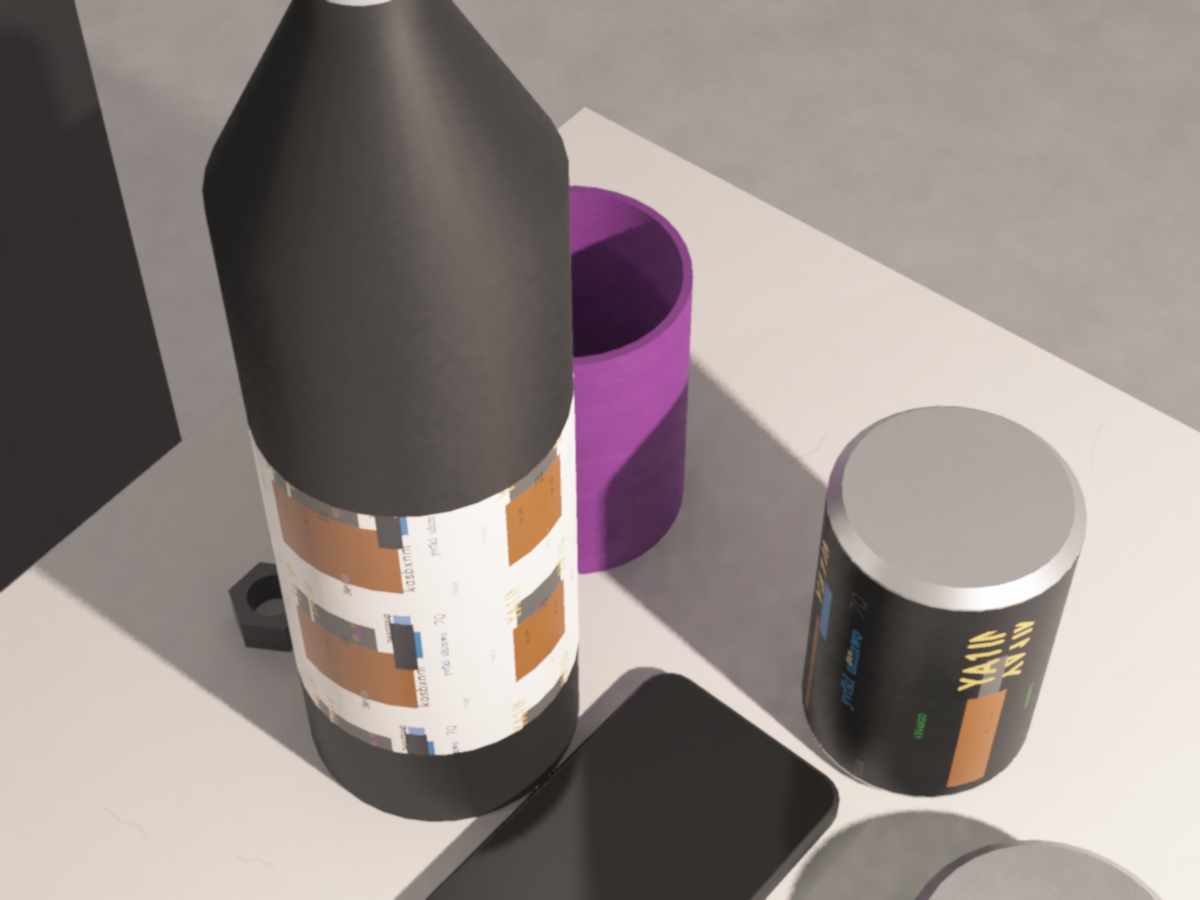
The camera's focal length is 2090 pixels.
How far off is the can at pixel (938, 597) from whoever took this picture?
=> Looks like 0.576 m.
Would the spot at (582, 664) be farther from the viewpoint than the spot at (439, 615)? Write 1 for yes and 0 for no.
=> 1
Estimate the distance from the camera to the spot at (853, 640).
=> Around 0.610 m.
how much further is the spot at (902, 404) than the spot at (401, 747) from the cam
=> About 0.142 m further away.
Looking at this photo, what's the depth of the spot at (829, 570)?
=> 0.607 m, roughly.
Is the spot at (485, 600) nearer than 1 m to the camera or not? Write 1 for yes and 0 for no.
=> 1
